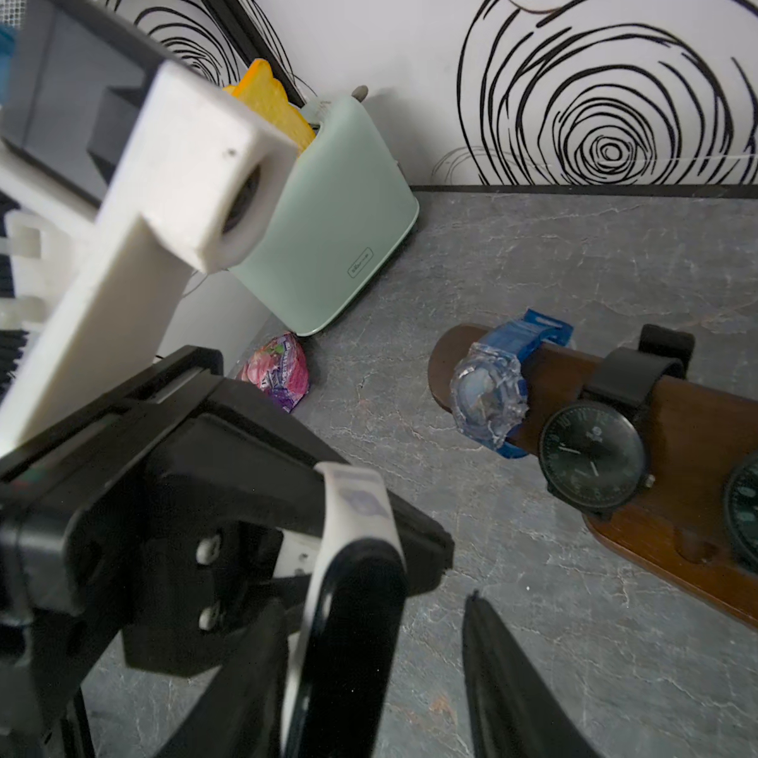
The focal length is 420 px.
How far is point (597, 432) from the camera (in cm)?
16.1
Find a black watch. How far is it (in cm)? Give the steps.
Location: (593, 453)
Edge pixels: (579, 510), (630, 348)
Span in pixels = √((630 − 579)² + (510 − 348)²) = 170 px
True span ≈ 6.3 cm
Distance from the camera = focal length × true span ÷ span in pixels = 420 × 6.3 ÷ 170 = 15.6 cm
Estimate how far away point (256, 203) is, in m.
0.099
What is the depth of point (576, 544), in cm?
28.9
